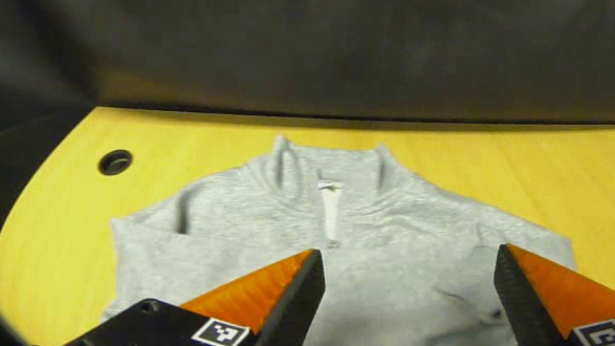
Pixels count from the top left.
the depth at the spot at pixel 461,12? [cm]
32.8 centimetres.
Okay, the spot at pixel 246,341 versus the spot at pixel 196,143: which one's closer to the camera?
The spot at pixel 246,341, by the look of it.
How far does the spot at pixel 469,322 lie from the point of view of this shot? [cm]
I'd say 22.6 centimetres.
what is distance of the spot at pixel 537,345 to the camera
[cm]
The camera is 7.3 centimetres from the spot at pixel 537,345.
